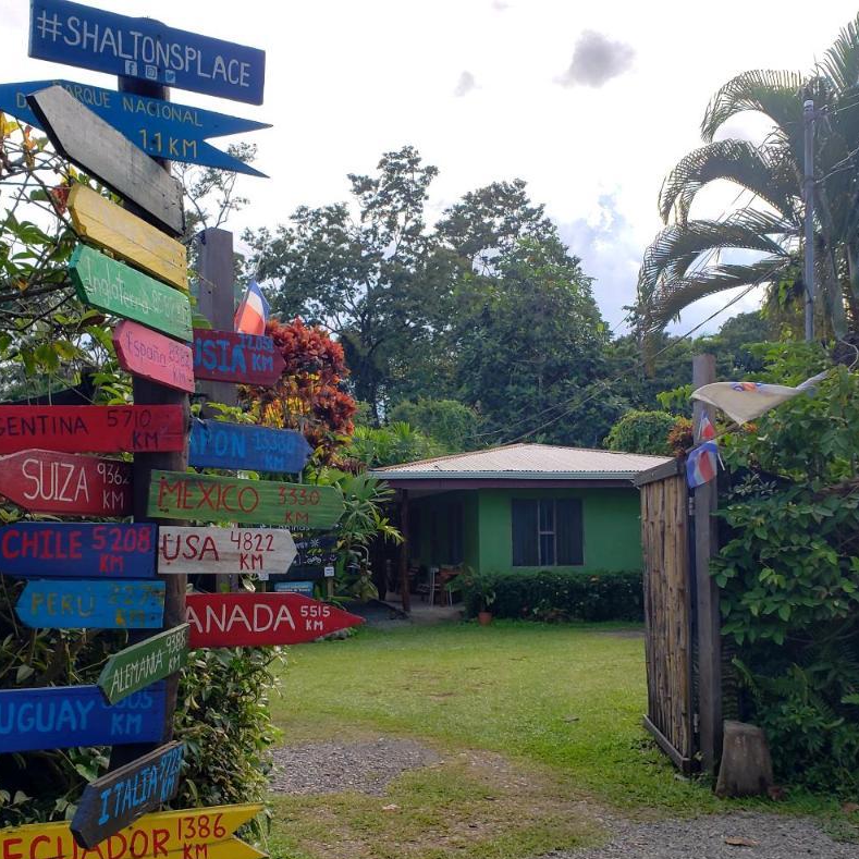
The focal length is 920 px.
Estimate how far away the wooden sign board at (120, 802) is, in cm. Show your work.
Edges: (69, 827), (183, 758)
True size ≈ 33.2 cm
Size in pixels = √((183 − 69)² + (827 − 758)²) = 133 px
Depth = focal length × true size ÷ size in pixels = 920 × 33.2 ÷ 133 = 229.7 cm
